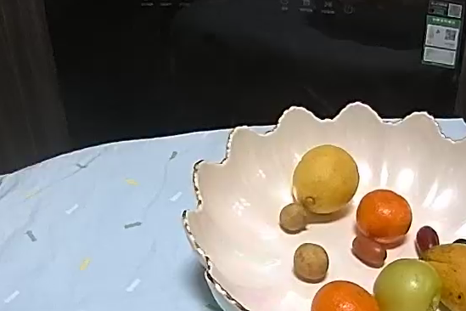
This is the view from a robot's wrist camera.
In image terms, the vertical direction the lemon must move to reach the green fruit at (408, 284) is down.
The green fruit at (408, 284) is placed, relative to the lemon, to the right in this shot.
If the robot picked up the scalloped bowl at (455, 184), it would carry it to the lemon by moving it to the left in the frame.
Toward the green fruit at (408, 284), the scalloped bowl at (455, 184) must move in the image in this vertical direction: down.
